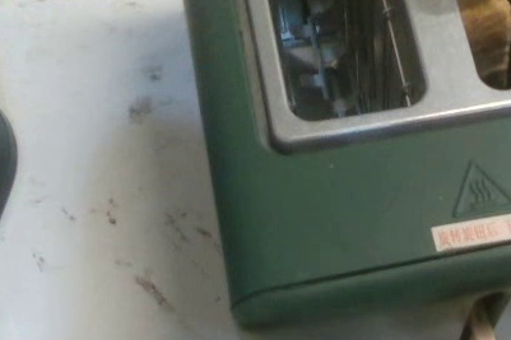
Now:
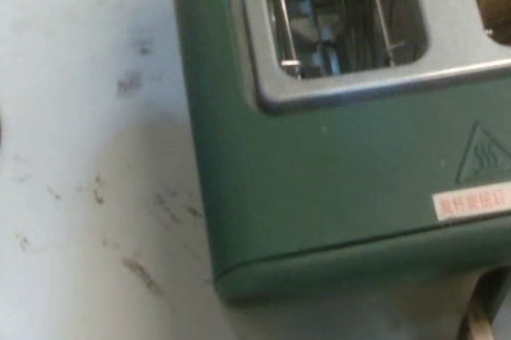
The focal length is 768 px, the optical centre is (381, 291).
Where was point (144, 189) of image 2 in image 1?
[155, 210]
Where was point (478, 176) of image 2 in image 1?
[473, 210]
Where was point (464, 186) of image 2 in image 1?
[460, 219]
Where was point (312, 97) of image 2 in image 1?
[321, 137]
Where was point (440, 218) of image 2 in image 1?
[438, 249]
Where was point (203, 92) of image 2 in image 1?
[220, 133]
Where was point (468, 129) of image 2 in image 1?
[463, 166]
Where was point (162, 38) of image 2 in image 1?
[171, 65]
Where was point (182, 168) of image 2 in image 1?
[191, 190]
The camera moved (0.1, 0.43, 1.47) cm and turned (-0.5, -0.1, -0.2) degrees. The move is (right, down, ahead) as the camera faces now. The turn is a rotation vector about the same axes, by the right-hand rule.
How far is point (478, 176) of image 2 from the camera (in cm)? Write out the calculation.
In image 1: (473, 210)
Lens distortion: small
With the camera's turn undone = (473, 210) rotated by (0.5, 0.1, 0.2) degrees = (475, 204)
Disparity in y = 204 - 176 = 28 px
Pixels from centre = 204 - 291 = -87 px
Depth = (focal length × move down - pixels from centre × move ahead) / disparity = (768 × 0.43 - (-87) × 1.47) / 28 = (330.24 - (-127.89)) / 28 = 458.13 / 28 = 16.4 cm
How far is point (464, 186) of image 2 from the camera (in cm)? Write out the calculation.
In image 1: (460, 219)
Lens distortion: small
With the camera's turn undone = (460, 219) rotated by (0.5, 0.1, 0.2) degrees = (462, 212)
Disparity in y = 212 - 186 = 26 px
Pixels from centre = 212 - 291 = -79 px
Depth = (focal length × move down - pixels from centre × move ahead) / disparity = (768 × 0.43 - (-79) × 1.47) / 26 = (330.24 - (-116.13)) / 26 = 446.37 / 26 = 17.2 cm
